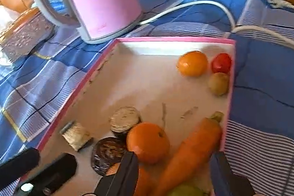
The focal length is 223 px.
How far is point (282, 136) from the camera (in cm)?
20.6
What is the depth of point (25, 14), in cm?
46.6
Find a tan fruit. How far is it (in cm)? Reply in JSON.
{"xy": [218, 82], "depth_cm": 24.7}
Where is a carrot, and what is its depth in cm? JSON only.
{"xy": [189, 156], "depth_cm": 18.1}
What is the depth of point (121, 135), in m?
0.210
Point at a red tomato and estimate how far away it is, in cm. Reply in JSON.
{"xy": [220, 62], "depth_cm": 26.1}
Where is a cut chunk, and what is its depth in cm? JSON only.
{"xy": [75, 134], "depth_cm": 21.6}
